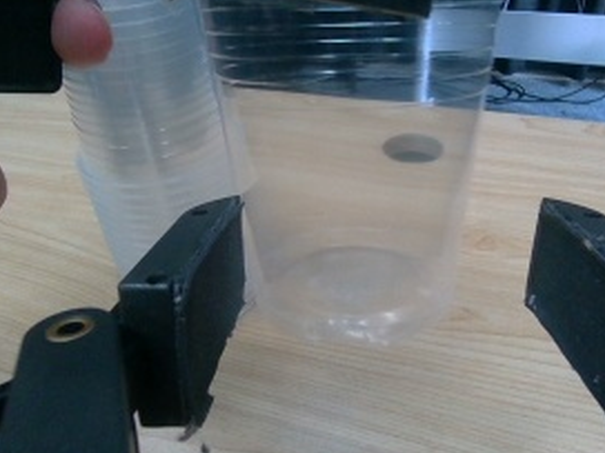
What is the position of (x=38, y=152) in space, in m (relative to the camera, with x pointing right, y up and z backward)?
(-0.221, 0.063, -0.423)

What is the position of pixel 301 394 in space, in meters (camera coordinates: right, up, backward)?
(0.000, -0.074, -0.217)

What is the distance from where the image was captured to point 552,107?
175.0cm

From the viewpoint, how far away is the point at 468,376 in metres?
0.21

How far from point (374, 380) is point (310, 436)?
0.124 feet

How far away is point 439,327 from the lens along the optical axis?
238 mm

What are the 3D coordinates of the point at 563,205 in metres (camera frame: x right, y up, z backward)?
(0.055, 0.004, -0.098)

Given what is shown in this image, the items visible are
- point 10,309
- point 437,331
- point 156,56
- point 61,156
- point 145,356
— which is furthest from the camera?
point 61,156

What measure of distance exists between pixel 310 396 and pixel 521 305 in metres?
0.12

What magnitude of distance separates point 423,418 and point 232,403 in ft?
0.27

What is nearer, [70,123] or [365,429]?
[365,429]

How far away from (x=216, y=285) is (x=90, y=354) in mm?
26

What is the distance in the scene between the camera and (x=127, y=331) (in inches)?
2.87

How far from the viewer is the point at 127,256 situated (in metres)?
0.22

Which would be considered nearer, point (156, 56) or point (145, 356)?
point (145, 356)

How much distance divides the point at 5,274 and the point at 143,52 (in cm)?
19.7

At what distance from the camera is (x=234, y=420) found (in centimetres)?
20.9

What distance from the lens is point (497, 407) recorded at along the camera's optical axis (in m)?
0.20

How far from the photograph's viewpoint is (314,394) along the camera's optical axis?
0.22 metres

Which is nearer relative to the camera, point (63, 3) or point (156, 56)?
point (63, 3)

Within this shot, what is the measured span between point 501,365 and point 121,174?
0.18 m

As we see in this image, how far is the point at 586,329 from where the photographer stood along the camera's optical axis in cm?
8.3

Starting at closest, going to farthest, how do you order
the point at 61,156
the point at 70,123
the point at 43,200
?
the point at 43,200 → the point at 61,156 → the point at 70,123
